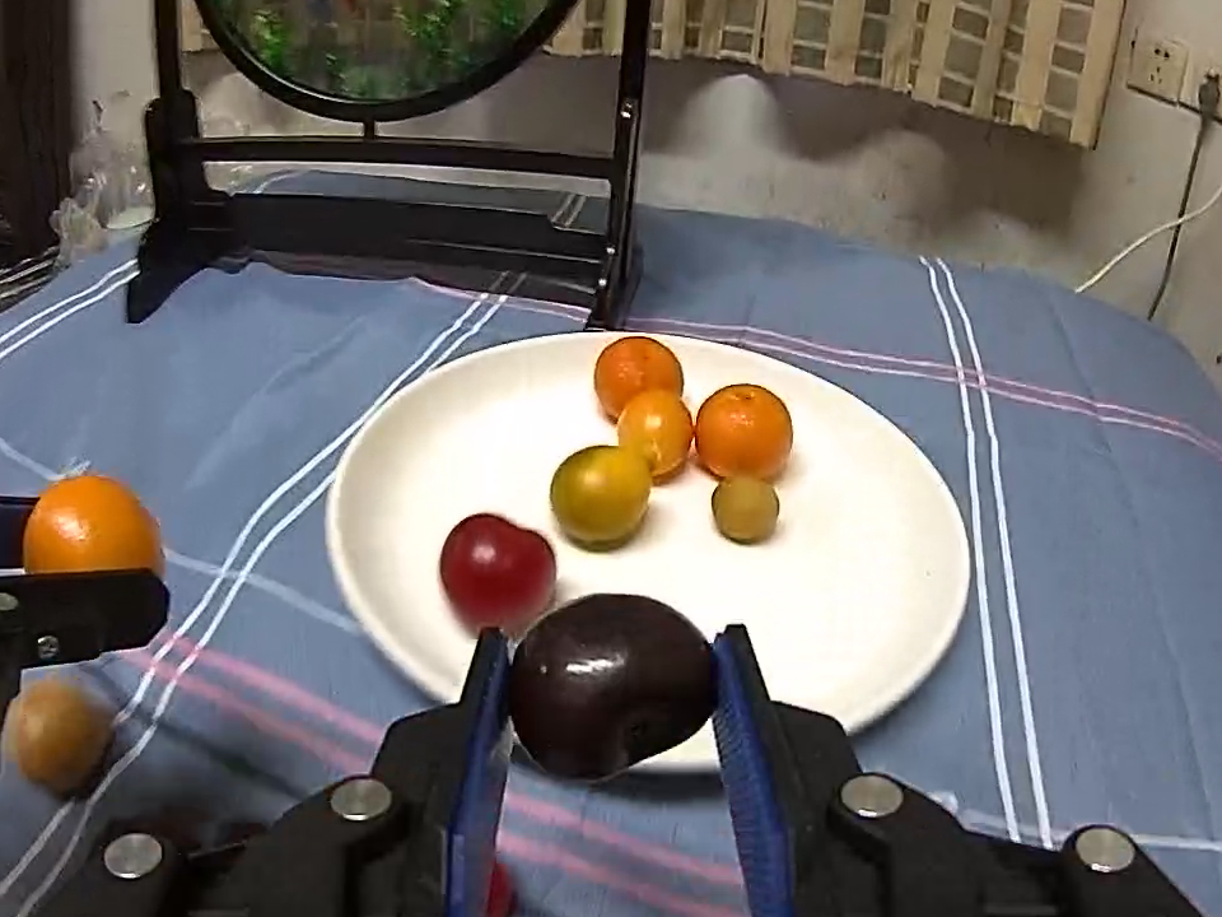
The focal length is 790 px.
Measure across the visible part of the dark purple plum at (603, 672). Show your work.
Actual size ≈ 2.6 cm
Edge pixels: (569, 603), (647, 759)
Size in the image = √((647 − 569)² + (759 − 603)²) = 174 px
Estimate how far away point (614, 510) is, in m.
0.31
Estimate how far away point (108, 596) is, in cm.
13.8
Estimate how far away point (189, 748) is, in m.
0.22
